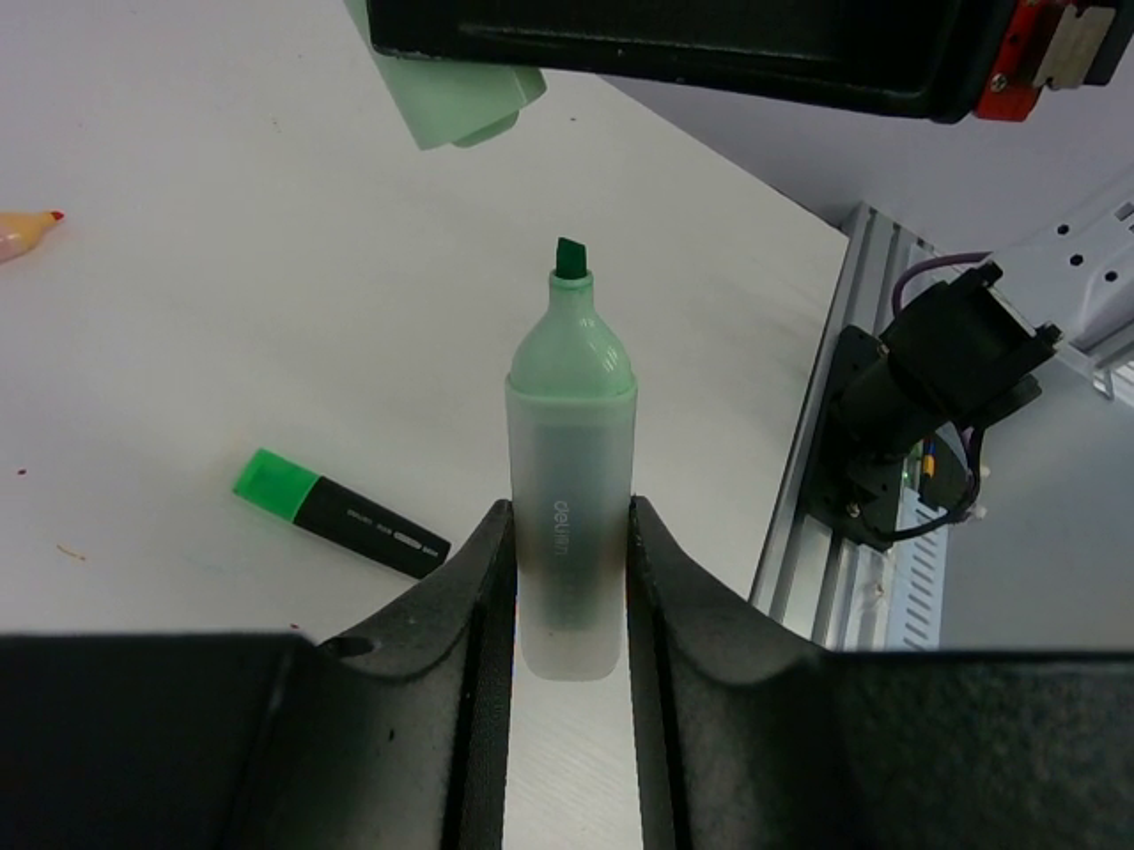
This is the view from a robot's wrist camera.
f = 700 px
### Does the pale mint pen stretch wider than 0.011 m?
yep

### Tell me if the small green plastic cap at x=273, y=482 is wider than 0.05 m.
nope

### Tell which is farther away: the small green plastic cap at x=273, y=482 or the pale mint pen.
small green plastic cap

